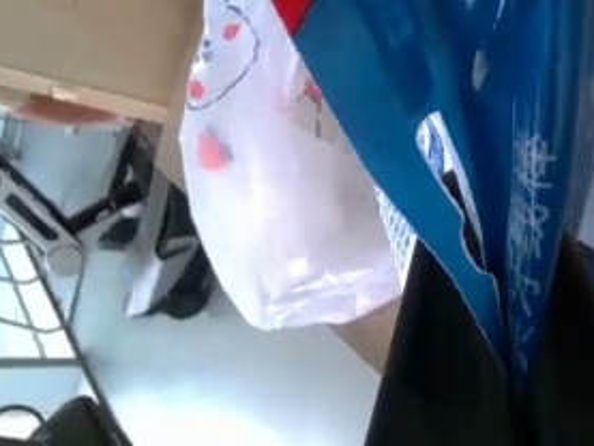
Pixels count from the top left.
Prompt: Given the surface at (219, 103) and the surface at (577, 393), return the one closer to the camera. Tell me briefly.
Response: The surface at (577, 393) is closest.

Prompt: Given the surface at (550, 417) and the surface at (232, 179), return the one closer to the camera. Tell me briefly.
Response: The surface at (550, 417) is closest.

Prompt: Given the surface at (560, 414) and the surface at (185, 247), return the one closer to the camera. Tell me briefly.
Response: The surface at (560, 414) is closest.

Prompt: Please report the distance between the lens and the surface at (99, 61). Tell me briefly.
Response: About 76.5 centimetres.

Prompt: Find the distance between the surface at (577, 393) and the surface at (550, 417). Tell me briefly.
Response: It comes to 0.5 centimetres.

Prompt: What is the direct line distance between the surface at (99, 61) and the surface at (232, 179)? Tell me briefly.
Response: About 37.3 centimetres apart.

